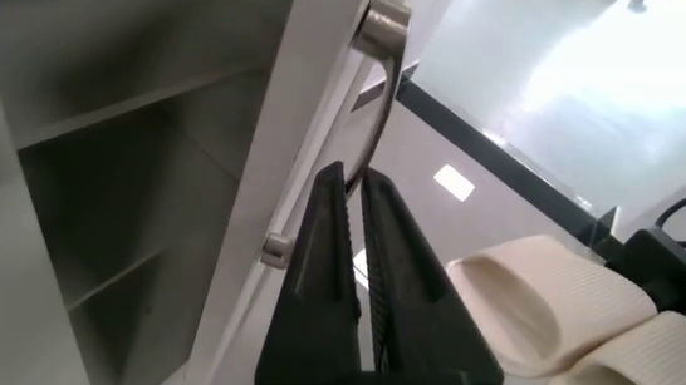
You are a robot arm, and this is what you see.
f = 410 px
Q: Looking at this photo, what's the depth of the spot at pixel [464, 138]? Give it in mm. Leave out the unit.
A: 1561
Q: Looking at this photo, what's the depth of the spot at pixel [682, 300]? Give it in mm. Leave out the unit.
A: 278
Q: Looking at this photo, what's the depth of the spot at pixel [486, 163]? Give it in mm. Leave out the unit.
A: 1546
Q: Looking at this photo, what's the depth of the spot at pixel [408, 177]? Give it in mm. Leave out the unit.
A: 1308
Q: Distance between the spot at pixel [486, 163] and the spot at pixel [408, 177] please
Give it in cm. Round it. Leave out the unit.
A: 41
